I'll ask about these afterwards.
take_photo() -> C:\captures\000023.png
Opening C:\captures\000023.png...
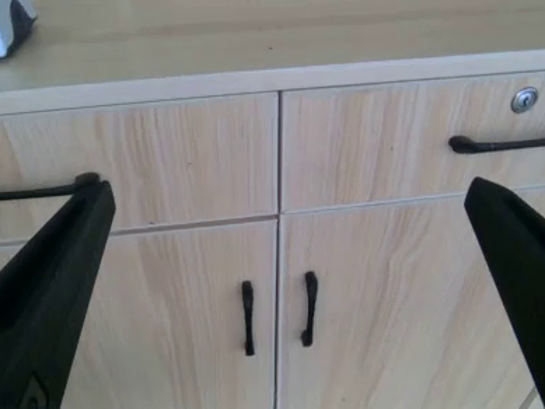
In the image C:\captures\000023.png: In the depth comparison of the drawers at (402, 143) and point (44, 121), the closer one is point (44, 121).
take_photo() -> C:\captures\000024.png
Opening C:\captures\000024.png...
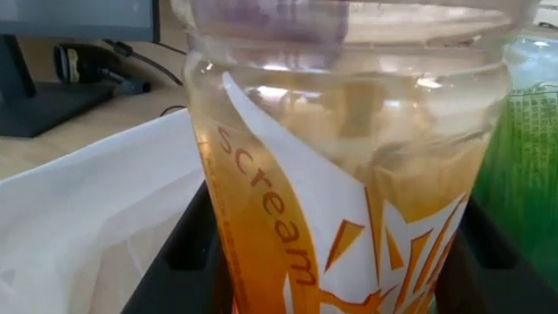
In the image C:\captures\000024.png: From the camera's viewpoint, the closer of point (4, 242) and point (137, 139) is point (4, 242).
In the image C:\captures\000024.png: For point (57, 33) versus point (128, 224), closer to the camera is point (128, 224).
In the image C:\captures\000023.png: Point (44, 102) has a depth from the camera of thirty-six centimetres.
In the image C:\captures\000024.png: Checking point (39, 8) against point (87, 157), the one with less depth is point (87, 157).
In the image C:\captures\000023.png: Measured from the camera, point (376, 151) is forty-five centimetres away.
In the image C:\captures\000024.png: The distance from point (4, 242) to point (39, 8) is thirty-nine centimetres.
